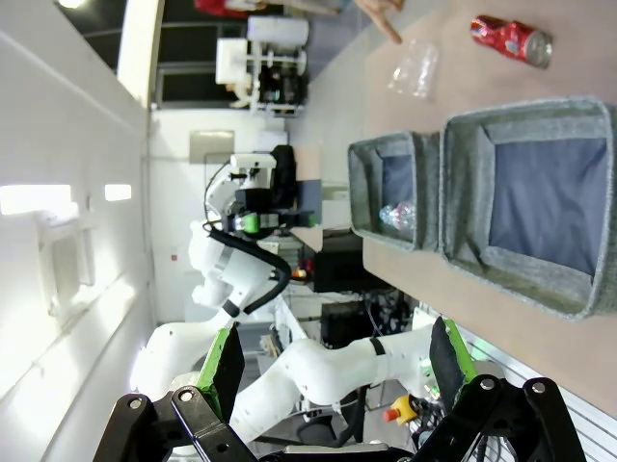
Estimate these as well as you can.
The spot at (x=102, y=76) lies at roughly 9.8 feet from the camera.
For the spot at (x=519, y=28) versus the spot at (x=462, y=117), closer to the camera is the spot at (x=519, y=28).
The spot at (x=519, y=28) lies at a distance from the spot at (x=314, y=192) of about 5.4 feet.
